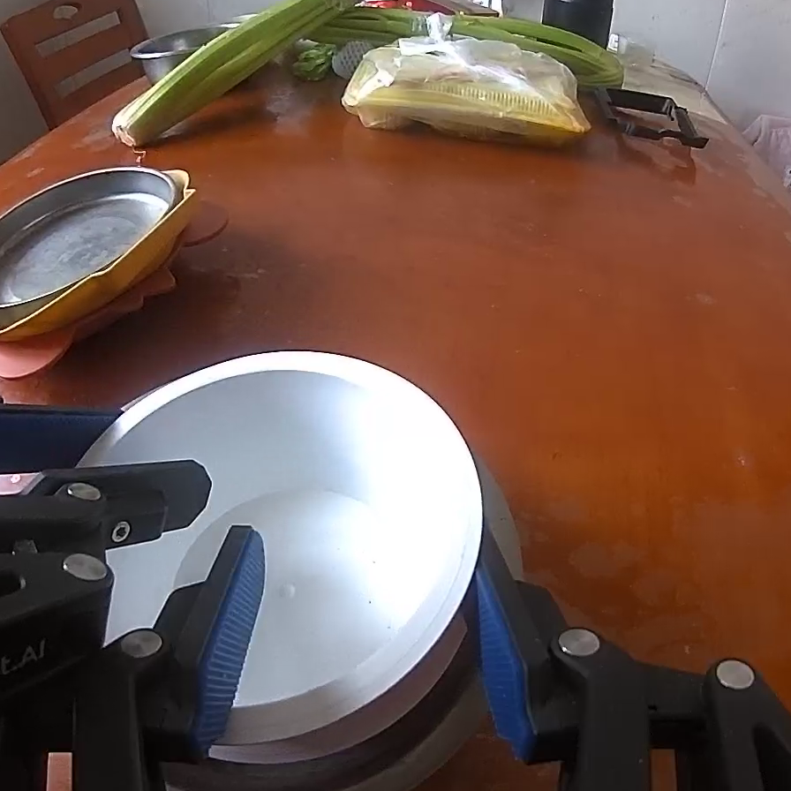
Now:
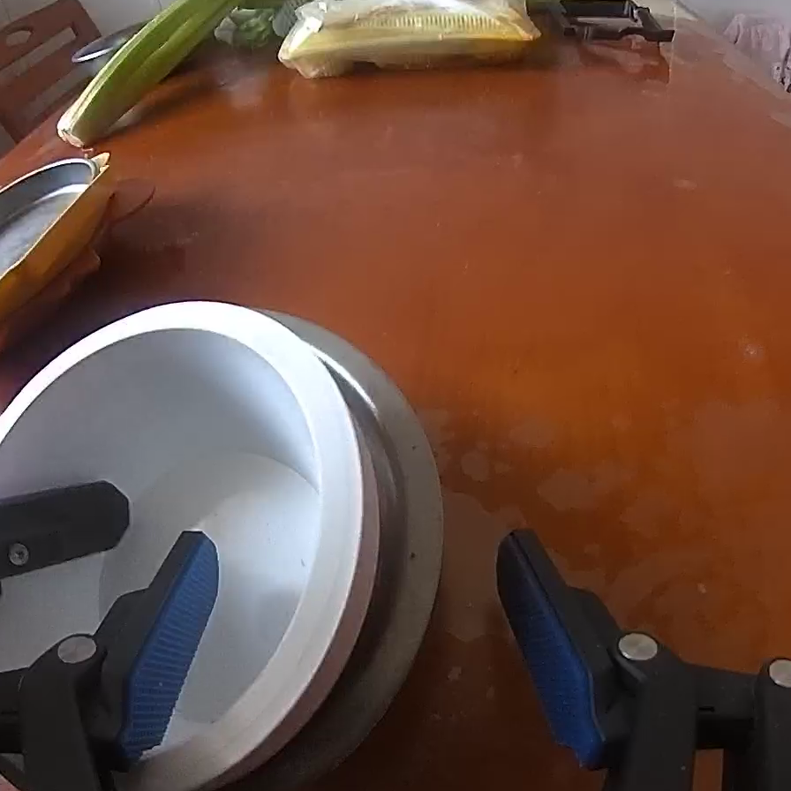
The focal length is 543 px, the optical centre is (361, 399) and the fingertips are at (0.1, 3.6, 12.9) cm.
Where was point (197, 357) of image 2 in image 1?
[313, 401]
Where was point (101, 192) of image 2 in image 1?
[184, 213]
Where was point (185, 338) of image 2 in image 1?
[310, 381]
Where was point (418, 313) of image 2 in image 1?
[475, 389]
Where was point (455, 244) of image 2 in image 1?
[505, 327]
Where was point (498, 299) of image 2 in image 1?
[542, 386]
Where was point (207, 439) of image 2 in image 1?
[304, 478]
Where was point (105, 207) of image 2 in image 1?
[182, 229]
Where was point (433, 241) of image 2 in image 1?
[486, 321]
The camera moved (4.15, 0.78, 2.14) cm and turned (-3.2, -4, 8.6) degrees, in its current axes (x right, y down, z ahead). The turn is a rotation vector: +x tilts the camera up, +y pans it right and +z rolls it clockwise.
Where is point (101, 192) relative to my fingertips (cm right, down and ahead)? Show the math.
Match in image 1: (184, 213)
Lens distortion: too large to triangulate
Estimated depth ≈ 22.5 cm
Right of the camera ≈ -12.5 cm
Down from the camera ≈ -9.9 cm
Offset = (right, down, depth) - fingertips = (-12.5, -9.9, 22.5) - (0.1, 3.6, 12.9) = (-12.6, -13.5, 9.6) cm
Between the fingers? no
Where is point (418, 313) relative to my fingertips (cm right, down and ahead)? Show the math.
Match in image 1: (475, 389)
Lens distortion: small
Corrected for the turn = (475, 389) rotated by (3.2, 4, -8.6) degrees = (510, 338)
Shift in x = 510 - 418 = 92 px
Pixels from centre = 510 - 361 = 149 px
Depth = (focal length × move right - pixels from centre × move ahead) / shift = (543 × 4.15 - 149 × 2.14) / 92 = (2253.45 - 318.86) / 92 = 1934.59 / 92 = 21.0 cm
Right of the camera = (x - centre x) × depth / focal length = (418 - 361) × 21.0 / 543 = 2.2 cm
Down from the camera = (y - centre y) × depth / focal length = (313 - 399) × 21.0 / 543 = -3.3 cm
Offset = (right, down, depth) - fingertips = (2.2, -3.3, 21.0) - (0.1, 3.6, 12.9) = (2.1, -6.9, 8.1) cm
Between the fingers? no
